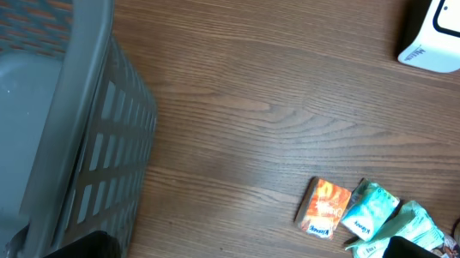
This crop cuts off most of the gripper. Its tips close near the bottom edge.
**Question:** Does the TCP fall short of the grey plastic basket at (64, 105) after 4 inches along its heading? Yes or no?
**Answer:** No

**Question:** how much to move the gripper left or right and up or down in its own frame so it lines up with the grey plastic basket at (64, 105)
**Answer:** Left: 3.0 inches and up: 1.5 inches

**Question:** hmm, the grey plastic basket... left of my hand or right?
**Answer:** Left

